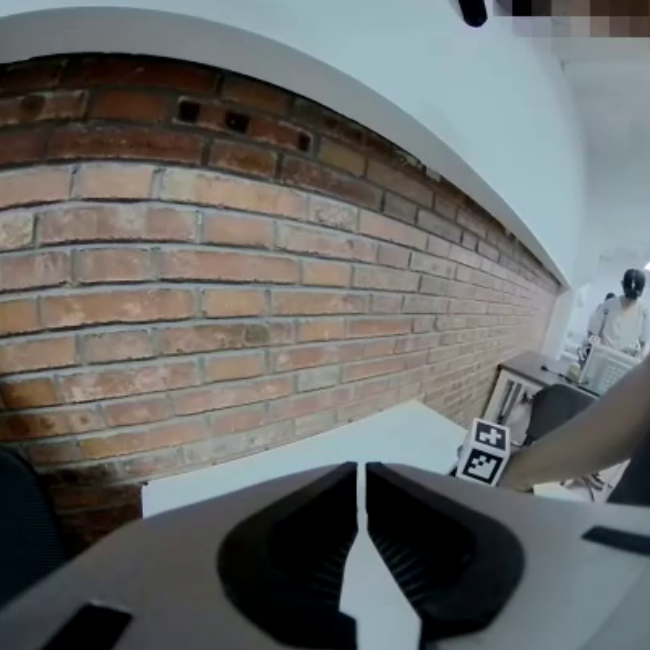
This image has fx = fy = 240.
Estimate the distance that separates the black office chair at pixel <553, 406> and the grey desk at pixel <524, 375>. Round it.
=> 0.26 m.
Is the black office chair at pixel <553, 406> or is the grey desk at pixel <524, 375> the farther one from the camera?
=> The grey desk.
